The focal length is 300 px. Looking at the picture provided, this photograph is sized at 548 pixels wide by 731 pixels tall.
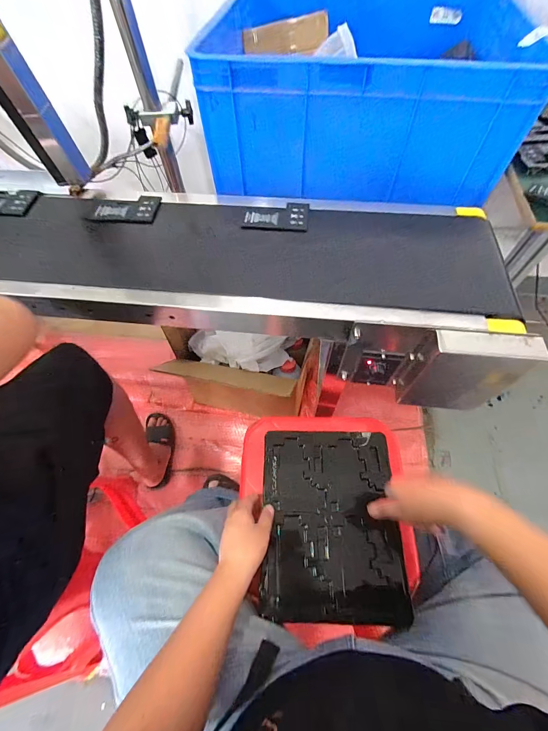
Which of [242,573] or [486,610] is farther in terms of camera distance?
[486,610]

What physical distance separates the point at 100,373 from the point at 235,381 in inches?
13.23

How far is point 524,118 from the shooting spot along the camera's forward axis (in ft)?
1.561

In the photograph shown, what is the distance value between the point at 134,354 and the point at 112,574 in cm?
106.5

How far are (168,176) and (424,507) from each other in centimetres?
88.1

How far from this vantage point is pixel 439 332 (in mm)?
372

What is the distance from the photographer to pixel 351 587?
1.483 feet

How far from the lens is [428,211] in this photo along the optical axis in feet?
1.687

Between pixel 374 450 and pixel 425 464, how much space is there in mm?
612

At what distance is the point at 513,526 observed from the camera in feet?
0.913

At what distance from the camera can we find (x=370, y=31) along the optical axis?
2.427ft

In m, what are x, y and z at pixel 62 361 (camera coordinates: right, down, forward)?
(-0.443, -0.008, 0.634)

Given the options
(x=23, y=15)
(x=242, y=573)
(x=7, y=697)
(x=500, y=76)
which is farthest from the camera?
(x=23, y=15)

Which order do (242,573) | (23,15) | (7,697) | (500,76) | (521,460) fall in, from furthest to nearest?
1. (521,460)
2. (23,15)
3. (7,697)
4. (500,76)
5. (242,573)

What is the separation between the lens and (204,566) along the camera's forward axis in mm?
446

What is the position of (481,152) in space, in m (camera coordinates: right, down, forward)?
(0.361, -0.369, 0.525)

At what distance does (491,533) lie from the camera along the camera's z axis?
0.286m

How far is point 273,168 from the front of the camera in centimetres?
61.1

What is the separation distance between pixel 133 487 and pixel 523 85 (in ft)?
4.289

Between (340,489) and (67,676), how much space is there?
0.783 meters

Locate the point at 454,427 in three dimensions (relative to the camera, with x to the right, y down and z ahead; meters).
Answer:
(0.634, 0.219, 1.062)

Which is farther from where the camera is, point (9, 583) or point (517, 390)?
point (517, 390)

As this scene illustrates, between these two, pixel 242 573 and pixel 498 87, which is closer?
pixel 242 573
